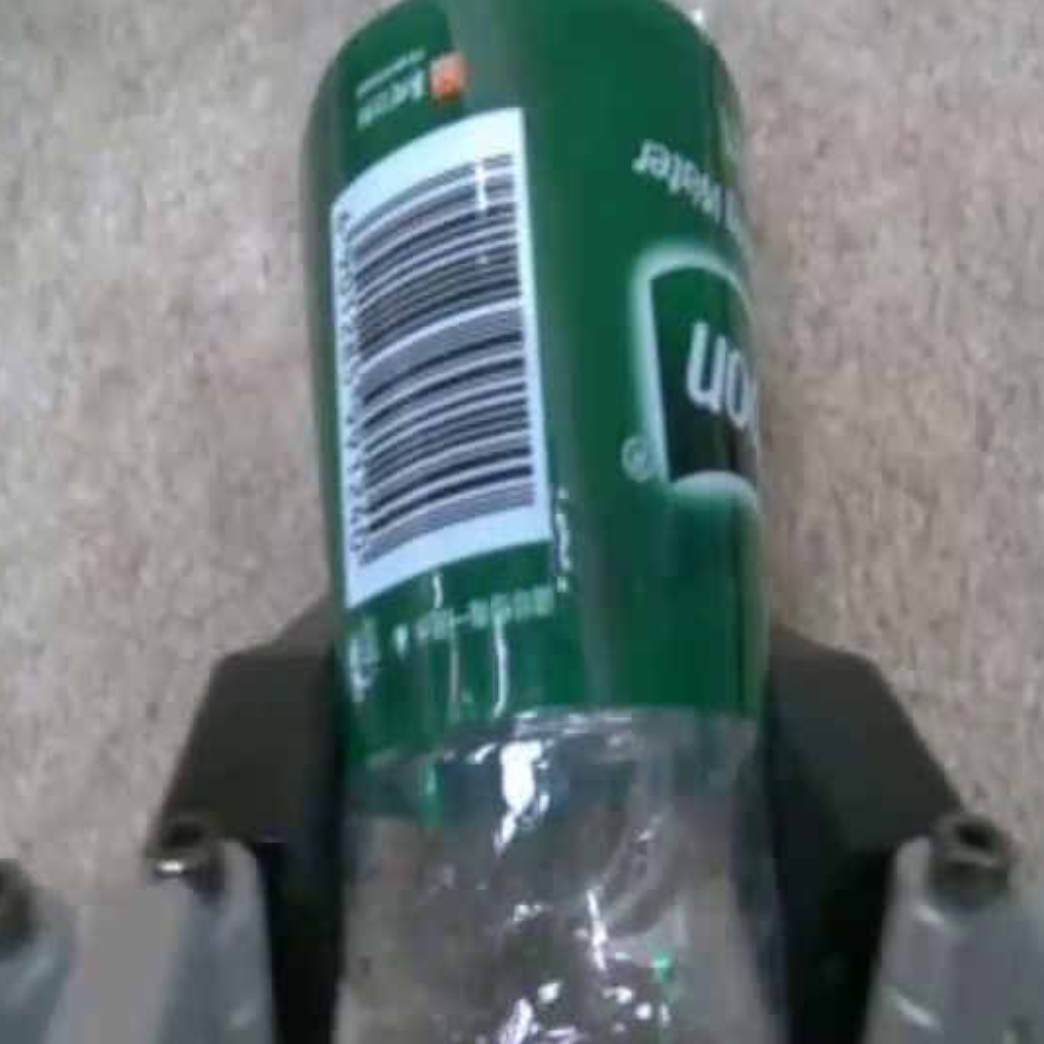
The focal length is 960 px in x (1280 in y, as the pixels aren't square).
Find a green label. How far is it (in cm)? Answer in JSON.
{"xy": [538, 397], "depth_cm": 10.2}
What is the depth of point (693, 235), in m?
0.109
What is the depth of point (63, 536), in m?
0.156
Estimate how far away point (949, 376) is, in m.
0.152
